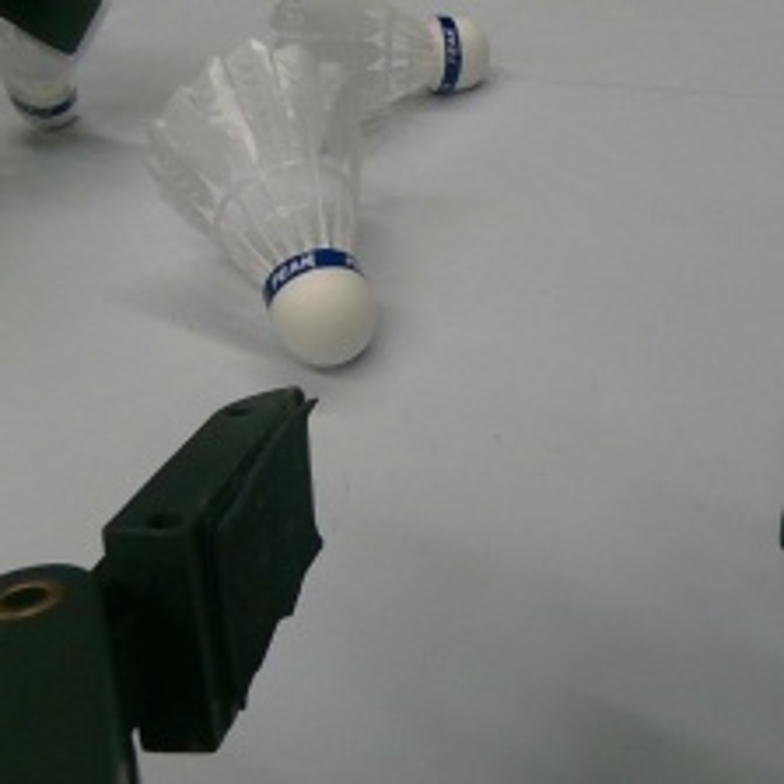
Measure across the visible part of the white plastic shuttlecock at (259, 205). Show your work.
True size ≈ 4.7 cm
Endpoints: (178, 209), (353, 201)
Apparent size = √((353 - 178)² + (209 - 201)²) = 175 px
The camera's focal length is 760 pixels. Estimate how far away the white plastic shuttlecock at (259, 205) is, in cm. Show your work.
Distance from the camera = focal length · true size / apparent size = 760 · 4.7 / 175 = 20.4 cm
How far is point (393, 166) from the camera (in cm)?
26.3
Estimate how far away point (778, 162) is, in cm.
23.8
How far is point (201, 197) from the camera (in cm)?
19.4
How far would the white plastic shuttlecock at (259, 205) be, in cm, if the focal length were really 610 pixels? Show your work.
Distance from the camera = focal length · true size / apparent size = 610 · 4.7 / 175 = 16.4 cm
